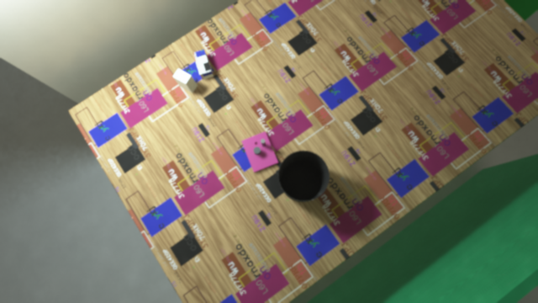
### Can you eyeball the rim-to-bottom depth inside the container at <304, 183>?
~3.9 inches

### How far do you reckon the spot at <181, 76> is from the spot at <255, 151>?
~10.8 inches

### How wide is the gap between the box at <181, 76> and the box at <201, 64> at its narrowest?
~0.8 inches

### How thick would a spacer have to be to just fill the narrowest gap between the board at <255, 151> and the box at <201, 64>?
~8.1 inches

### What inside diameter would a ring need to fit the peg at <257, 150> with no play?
~0.7 inches

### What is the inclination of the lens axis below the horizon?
~77°

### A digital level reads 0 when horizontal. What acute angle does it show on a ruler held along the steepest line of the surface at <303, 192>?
~0°

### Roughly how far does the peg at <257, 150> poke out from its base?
~0.8 inches

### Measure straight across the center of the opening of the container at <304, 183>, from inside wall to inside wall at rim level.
~4.5 inches

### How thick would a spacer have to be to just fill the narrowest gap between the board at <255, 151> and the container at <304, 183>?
~0.8 inches

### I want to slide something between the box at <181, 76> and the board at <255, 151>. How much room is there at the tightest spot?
~7.8 inches

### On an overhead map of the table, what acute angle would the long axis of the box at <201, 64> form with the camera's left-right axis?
~71°

